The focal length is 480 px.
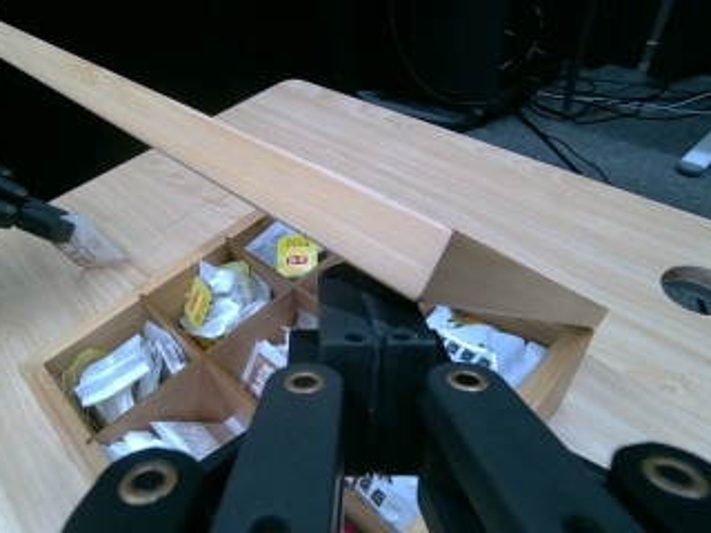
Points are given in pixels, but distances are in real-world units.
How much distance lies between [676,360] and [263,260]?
0.281 m

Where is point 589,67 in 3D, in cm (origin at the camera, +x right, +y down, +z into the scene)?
(97.6, -83.4, 209.5)

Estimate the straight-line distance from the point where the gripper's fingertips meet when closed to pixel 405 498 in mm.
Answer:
146

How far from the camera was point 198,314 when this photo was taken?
30.2 cm

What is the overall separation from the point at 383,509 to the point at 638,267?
28.9 centimetres

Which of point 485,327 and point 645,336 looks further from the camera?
point 645,336

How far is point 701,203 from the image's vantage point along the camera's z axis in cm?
143.4

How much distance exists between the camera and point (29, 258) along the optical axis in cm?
44.6

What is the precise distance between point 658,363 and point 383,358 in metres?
0.323

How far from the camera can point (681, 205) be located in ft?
4.709

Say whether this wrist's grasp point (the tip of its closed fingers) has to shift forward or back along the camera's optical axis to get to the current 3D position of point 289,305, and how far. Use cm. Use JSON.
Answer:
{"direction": "forward", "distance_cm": 18.4}

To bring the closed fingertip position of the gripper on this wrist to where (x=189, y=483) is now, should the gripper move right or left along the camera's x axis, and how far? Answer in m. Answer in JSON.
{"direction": "left", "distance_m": 0.018}

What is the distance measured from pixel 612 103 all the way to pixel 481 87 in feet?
1.770

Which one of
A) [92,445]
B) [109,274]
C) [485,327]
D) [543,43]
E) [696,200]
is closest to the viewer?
[92,445]

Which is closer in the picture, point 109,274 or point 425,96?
point 109,274

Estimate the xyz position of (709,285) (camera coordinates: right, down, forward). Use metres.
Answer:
(0.270, 0.014, 0.389)

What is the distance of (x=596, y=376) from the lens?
0.326m

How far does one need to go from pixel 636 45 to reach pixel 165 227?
7.211ft

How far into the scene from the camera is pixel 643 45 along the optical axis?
78.99 inches

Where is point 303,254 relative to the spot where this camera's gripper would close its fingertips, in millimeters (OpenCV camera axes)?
(-36, -15, 221)

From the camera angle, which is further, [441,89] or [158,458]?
[441,89]

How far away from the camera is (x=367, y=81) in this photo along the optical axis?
1815 millimetres

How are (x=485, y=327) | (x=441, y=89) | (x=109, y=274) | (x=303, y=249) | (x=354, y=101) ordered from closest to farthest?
(x=485, y=327) < (x=303, y=249) < (x=109, y=274) < (x=354, y=101) < (x=441, y=89)

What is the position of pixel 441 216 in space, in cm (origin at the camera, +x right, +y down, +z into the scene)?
(7.7, -4.6, 44.9)

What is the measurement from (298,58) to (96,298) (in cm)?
128.6

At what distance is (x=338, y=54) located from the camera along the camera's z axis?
1.575m

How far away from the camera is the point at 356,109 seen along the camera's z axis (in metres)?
0.604
